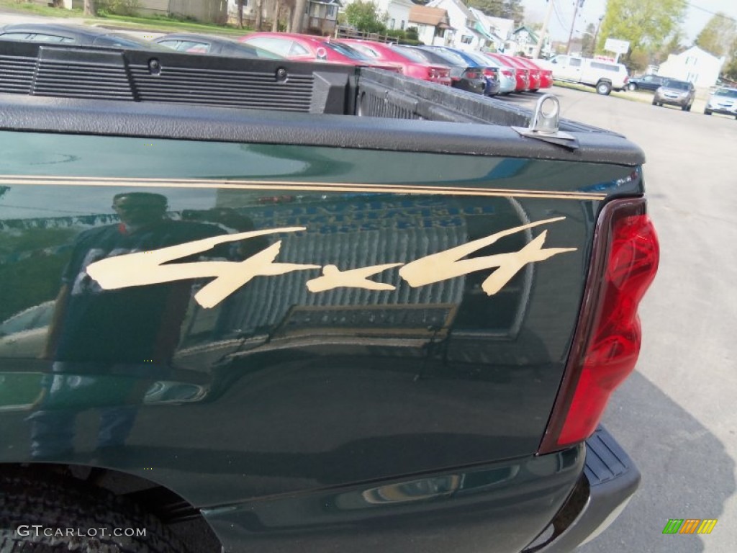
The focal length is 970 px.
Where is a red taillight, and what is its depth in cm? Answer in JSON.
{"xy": [605, 322], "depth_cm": 175.7}
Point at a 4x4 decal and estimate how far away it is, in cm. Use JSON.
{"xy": [330, 276], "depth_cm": 168.6}
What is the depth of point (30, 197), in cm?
164.3
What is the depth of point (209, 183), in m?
1.663
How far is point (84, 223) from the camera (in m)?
1.649
